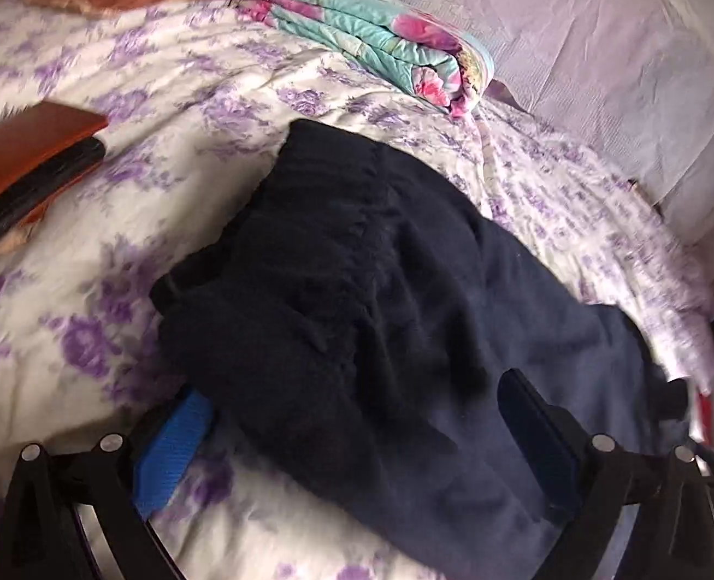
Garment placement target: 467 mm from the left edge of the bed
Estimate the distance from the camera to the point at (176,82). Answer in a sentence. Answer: The camera's distance to the point at (176,82) comes out to 19.0 cm.
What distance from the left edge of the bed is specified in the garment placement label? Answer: 467 mm
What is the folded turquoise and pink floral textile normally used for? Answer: It is normally used as a bed covering to keep a person warm.
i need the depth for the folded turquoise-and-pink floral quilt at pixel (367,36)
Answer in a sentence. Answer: From the viewpoint of this photo, the folded turquoise-and-pink floral quilt at pixel (367,36) is 38.2 cm away.
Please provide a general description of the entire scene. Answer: A dark, crumpled garment with a gathered band lies on a pale sheet patterned with purple flowers. A folded, colourful floral textile rests near the top, and a brown and black object is partly visible at the left edge. The two fingers of a gripper with blue inner pads extend into view from the bottom.
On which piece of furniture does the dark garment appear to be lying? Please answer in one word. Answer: Bed
